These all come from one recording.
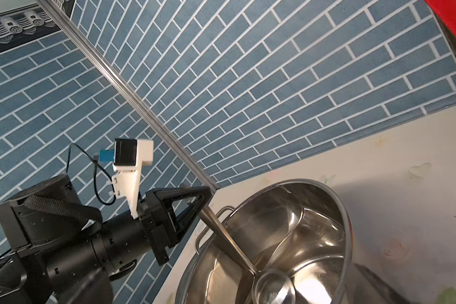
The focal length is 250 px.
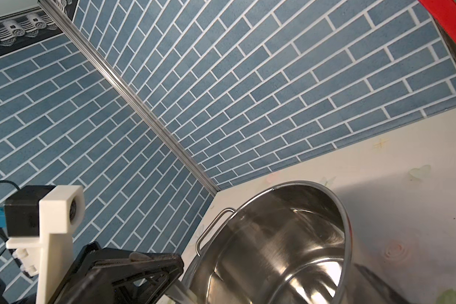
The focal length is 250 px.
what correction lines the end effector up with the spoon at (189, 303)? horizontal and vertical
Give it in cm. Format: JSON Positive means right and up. {"right_cm": -3.5, "up_cm": -17.9}
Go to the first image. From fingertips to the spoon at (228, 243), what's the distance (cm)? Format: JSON {"result_cm": 34.1}
